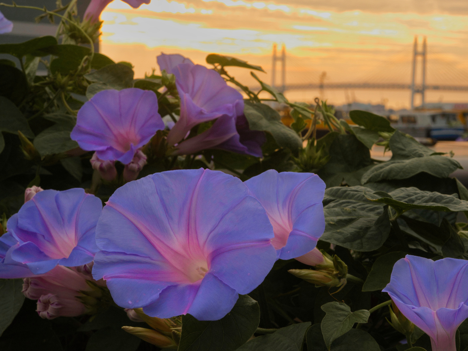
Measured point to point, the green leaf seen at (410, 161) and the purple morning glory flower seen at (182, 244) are 18.0 centimetres apart.
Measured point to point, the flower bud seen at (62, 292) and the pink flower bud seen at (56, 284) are 0.6 centimetres apart.
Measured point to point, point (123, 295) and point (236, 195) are 6.2 centimetres apart.
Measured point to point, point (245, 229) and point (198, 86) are 19.2 centimetres apart.
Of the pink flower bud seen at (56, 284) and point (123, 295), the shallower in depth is point (123, 295).
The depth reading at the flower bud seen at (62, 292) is 34.0 centimetres.
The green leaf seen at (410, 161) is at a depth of 39.3 centimetres.
